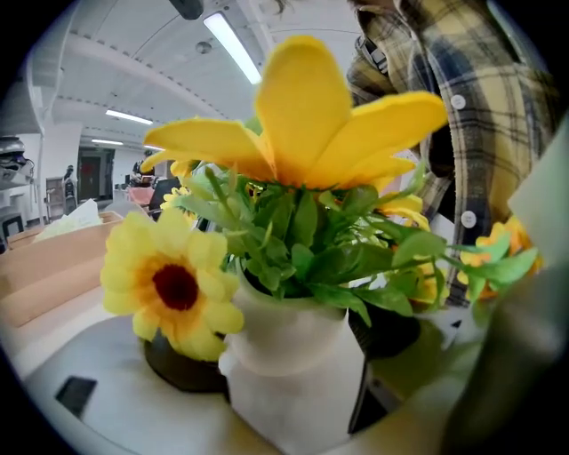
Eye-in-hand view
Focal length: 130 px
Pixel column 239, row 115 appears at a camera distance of 9.1 ft.
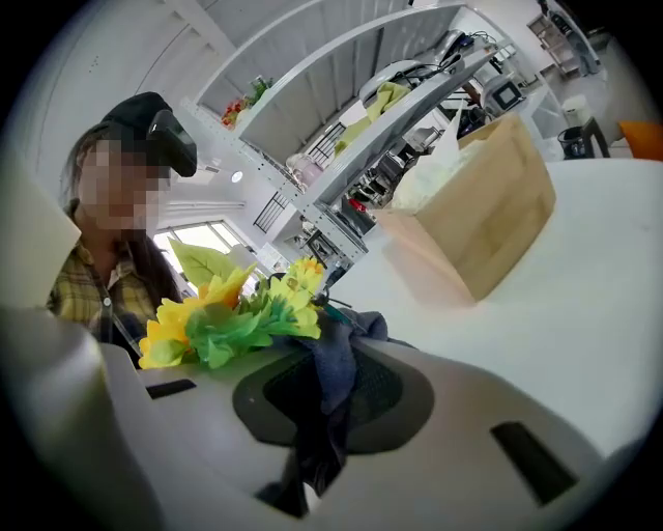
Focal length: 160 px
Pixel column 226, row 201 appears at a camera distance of 18.1 ft.
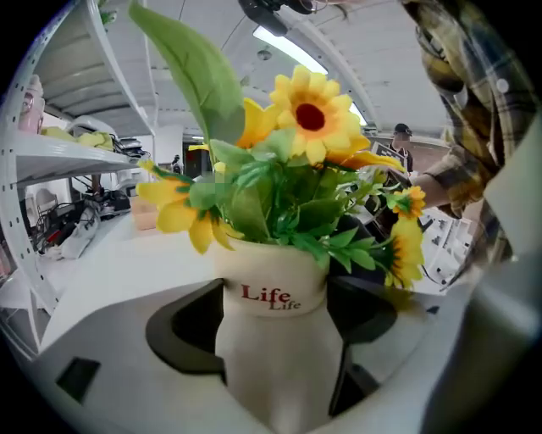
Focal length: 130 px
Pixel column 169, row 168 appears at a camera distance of 12.7 ft.
